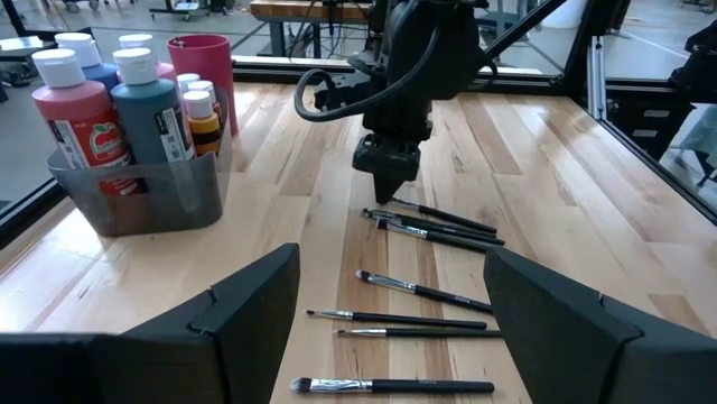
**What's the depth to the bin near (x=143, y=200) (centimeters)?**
Depth: 33.5 centimeters.

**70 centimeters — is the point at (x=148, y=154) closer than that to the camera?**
yes

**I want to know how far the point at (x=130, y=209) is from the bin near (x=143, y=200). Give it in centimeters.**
Around 1.7 centimeters, point to point.

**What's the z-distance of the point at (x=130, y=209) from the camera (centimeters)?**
33.9 centimeters.

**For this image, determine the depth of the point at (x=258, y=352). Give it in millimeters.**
Around 75 millimeters.

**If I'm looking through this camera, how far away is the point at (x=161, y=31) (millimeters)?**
Approximately 4349 millimeters.

